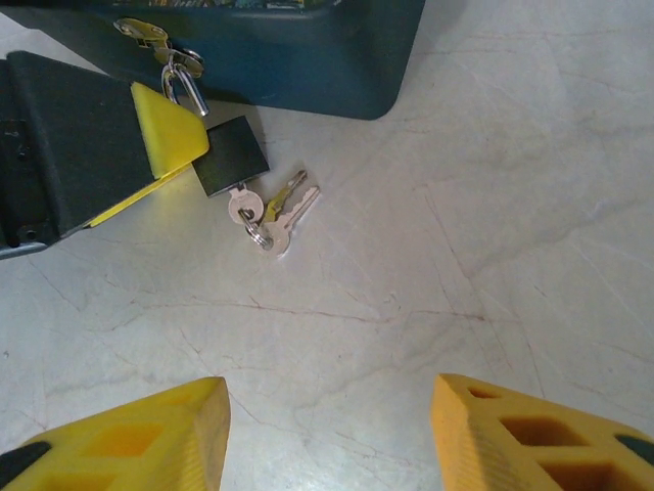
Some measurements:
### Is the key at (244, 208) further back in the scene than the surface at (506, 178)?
Yep.

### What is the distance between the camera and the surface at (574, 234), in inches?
~5.8 inches.

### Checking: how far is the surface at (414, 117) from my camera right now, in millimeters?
~175 millimeters.

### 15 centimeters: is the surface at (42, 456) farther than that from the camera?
Nope.

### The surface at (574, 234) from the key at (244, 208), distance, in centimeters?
~13.9 centimeters.

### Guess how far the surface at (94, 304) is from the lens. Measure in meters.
~0.221 meters.

